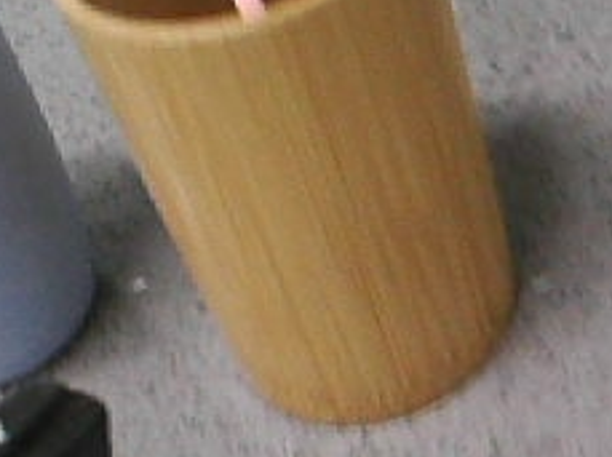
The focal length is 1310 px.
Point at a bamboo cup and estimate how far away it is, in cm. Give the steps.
Location: (303, 137)
Edge pixels: (153, 192), (459, 39)
Apparent size = √((459 - 153)² + (192 - 39)²) = 342 px
True size ≈ 7.6 cm
Distance from the camera = focal length × true size / apparent size = 1310 × 7.6 / 342 = 29.1 cm
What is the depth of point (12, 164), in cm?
33.3
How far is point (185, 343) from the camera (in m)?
0.371
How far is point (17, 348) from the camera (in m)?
0.361
